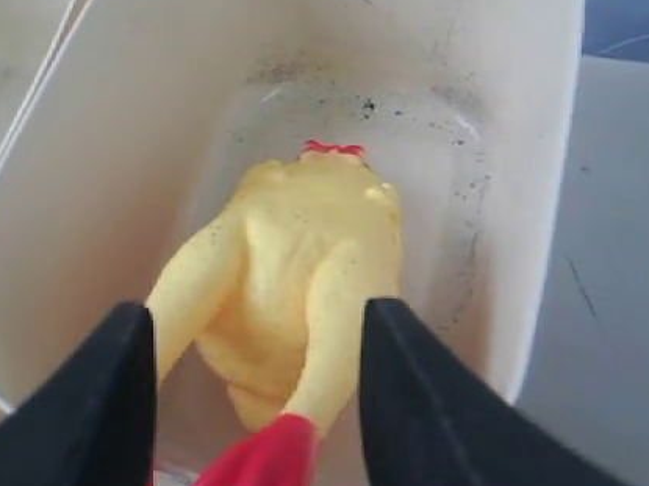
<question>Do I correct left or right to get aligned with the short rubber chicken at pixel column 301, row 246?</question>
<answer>right</answer>
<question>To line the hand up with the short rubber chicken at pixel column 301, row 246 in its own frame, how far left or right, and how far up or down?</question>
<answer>0.7 in right and 2.4 in down</answer>
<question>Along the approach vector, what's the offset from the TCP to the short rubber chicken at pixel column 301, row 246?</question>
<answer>6.0 in</answer>
